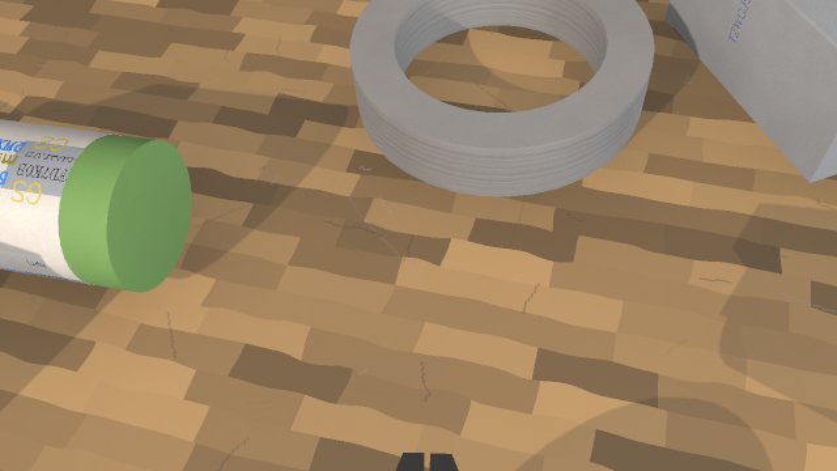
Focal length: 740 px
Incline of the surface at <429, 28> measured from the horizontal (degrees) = 90
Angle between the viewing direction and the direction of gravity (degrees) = 37
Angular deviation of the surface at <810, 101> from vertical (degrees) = 0
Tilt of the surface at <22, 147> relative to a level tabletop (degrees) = 5
